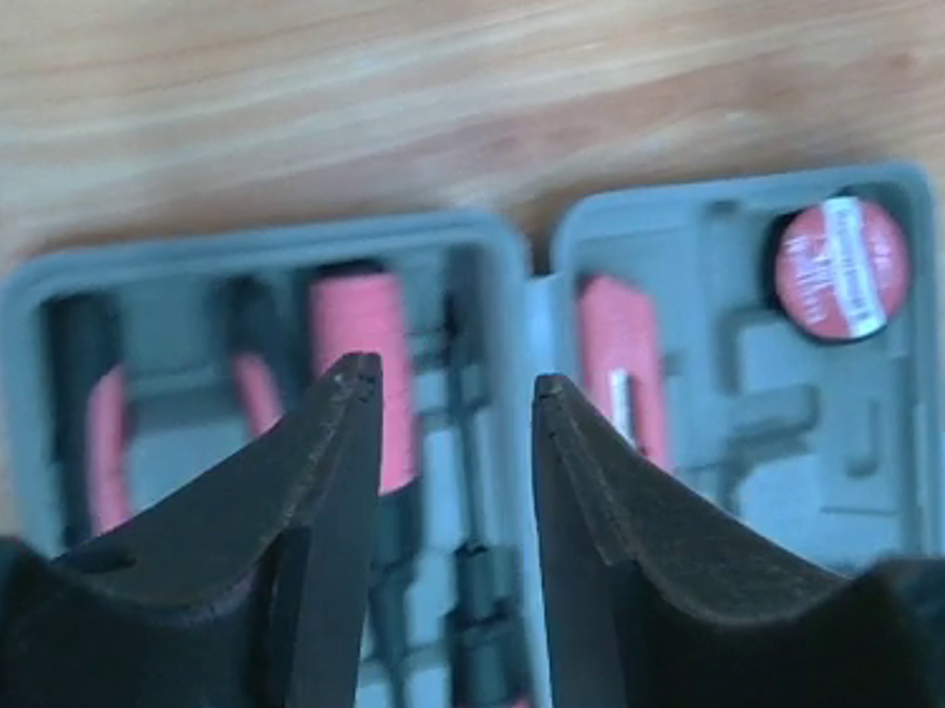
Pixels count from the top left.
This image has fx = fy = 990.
**Question:** What is the projected distance from the fingertips to the tool case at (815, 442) along the approach direction? A rough figure will do.
**Answer:** 7 centimetres

**Question:** How far sideways must you move the gripper to be aligned with the tool case? A rough figure will do.
**Answer:** Right by 10 centimetres

